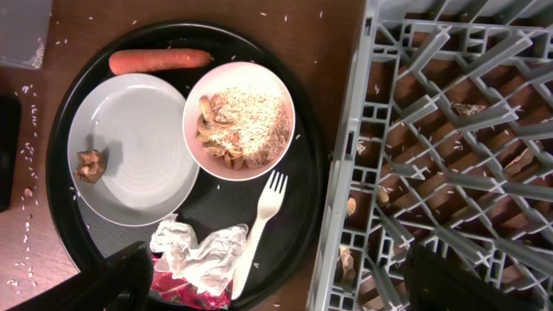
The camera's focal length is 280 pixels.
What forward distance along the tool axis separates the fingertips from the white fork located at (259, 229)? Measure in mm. 179 millimeters more.
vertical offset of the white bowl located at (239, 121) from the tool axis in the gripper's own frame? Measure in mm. The TCP, moving up or down in the tool frame to center on the white bowl located at (239, 121), needs to go 22 millimeters down.
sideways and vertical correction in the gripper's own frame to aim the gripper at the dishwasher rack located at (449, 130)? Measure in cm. Move 17.7 centimeters to the right and 2.3 centimeters down.
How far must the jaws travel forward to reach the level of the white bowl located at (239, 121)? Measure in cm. 22.2 centimeters from the fingertips.
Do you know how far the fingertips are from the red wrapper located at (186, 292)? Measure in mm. 287 millimeters.
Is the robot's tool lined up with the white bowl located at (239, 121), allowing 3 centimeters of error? nope
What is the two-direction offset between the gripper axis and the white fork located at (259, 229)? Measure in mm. Aligning the claw with the white fork located at (259, 229) in the gripper's frame takes 17 millimeters to the left and 134 millimeters down.
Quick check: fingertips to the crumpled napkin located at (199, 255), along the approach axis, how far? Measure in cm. That'd be 17.7 centimeters.
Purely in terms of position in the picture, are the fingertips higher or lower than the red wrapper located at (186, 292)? In the picture, the fingertips appear higher than the red wrapper located at (186, 292).
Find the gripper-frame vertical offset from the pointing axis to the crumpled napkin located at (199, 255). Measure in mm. The up/down move of the end effector in its own frame that lines it up with the crumpled napkin located at (199, 255) is 171 millimeters down.
